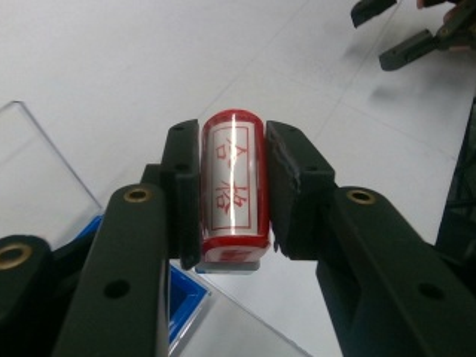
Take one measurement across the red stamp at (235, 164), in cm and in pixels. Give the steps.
Actual size ≈ 5.2 cm
Opposite edges: (235, 109), (235, 264)
Size in pixels = 264 − 109 = 155 px
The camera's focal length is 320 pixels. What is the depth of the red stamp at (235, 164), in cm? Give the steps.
Distance = focal length × actual size / size in pixels = 320 × 5.2 / 155 = 10.7 cm
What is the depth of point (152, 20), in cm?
33.9
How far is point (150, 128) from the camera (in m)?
0.262
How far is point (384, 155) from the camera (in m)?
0.265
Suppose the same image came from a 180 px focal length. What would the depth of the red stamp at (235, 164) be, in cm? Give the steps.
Distance = focal length × actual size / size in pixels = 180 × 5.2 / 155 = 6.0 cm
